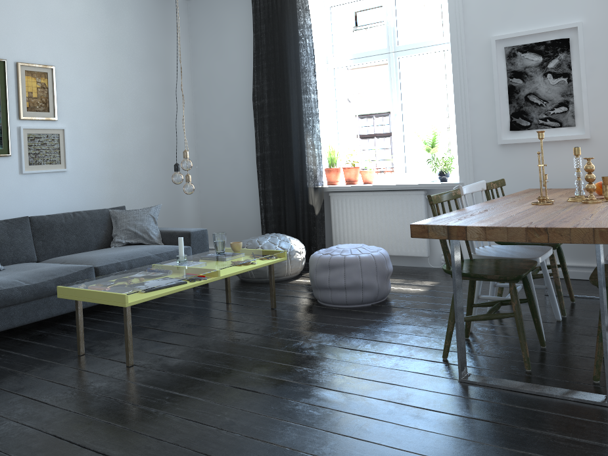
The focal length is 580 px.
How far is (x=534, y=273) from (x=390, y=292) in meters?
1.11

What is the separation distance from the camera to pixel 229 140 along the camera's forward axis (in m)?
6.36

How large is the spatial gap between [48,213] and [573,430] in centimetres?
451

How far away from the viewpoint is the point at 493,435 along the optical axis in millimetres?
2203

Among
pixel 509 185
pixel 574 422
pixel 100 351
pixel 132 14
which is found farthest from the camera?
pixel 132 14

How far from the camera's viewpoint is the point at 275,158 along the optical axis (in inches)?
230

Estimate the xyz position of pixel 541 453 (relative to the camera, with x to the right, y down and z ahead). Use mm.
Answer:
(802, 750, 2062)

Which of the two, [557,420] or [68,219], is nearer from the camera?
[557,420]

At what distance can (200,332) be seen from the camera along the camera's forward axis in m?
3.73

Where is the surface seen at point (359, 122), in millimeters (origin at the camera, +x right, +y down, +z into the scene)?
(577, -1098, 5958)

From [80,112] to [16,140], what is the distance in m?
0.69

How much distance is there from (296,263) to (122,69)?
268 cm

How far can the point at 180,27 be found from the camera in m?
6.39

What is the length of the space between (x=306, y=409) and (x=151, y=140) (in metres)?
4.29

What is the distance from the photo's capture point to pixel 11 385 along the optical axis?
3.03 meters

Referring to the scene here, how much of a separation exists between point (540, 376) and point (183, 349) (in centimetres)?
189

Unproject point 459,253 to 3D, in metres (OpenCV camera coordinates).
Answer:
(0.72, 0.12, 2.69)

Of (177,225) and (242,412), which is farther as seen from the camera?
(177,225)

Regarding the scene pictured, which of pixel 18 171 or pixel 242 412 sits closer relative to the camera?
pixel 242 412

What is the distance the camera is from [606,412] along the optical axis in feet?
7.61

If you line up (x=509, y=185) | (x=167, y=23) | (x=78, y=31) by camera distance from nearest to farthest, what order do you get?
(x=509, y=185) < (x=78, y=31) < (x=167, y=23)

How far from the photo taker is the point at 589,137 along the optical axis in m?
4.29

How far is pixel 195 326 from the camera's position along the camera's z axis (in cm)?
387
